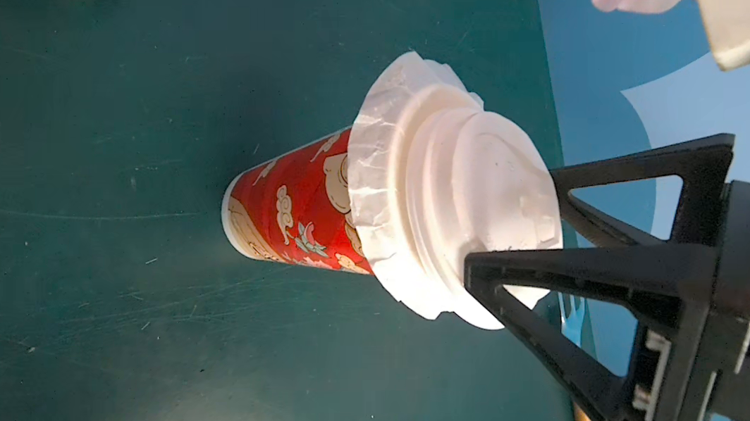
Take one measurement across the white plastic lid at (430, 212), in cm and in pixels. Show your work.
Actual size ≈ 8.3 cm
Opposite edges: (376, 277), (508, 120)
Apparent size = √((508 - 376)² + (277 - 120)²) = 205 px
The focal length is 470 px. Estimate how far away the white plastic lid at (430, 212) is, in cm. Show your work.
Depth = focal length · actual size / apparent size = 470 · 8.3 / 205 = 19.0 cm
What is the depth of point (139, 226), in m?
0.271
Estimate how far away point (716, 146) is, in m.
0.190
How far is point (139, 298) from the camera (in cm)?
26.7
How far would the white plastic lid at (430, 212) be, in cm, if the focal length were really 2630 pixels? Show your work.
Depth = focal length · actual size / apparent size = 2630 · 8.3 / 205 = 106.5 cm
